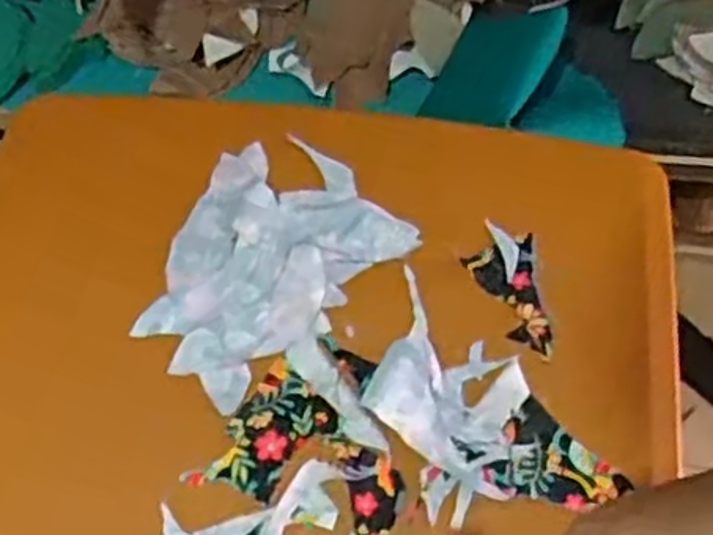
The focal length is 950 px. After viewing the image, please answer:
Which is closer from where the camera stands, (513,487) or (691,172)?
(513,487)

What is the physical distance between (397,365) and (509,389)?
0.068 m

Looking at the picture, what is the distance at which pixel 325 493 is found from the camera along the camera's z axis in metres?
0.546

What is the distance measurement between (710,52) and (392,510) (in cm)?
45.0

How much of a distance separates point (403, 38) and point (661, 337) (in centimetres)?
33.3

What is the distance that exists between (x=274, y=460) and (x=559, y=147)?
0.947ft

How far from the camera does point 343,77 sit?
79.2 centimetres

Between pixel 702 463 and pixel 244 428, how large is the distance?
0.825 m

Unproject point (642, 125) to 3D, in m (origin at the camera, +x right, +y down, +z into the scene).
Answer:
(0.231, -0.115, 0.759)

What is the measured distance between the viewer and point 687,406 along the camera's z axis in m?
1.196

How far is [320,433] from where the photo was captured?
0.562 m

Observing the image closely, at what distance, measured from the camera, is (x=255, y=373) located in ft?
1.932

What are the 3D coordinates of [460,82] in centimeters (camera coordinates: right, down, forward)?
(8.4, -15.0, 76.7)

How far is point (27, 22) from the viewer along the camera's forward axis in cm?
82.7

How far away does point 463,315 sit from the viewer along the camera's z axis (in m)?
0.612

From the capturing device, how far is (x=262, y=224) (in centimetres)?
62.8

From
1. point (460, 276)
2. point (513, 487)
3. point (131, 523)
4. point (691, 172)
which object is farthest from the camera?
point (691, 172)

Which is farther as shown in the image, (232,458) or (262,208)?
(262,208)

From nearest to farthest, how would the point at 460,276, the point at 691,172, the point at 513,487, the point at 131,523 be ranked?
1. the point at 513,487
2. the point at 460,276
3. the point at 131,523
4. the point at 691,172

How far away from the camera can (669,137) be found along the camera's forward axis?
29.81 inches

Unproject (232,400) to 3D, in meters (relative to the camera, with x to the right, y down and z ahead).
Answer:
(-0.077, 0.082, 0.587)

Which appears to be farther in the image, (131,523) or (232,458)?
(131,523)

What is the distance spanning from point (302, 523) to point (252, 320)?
0.133 m
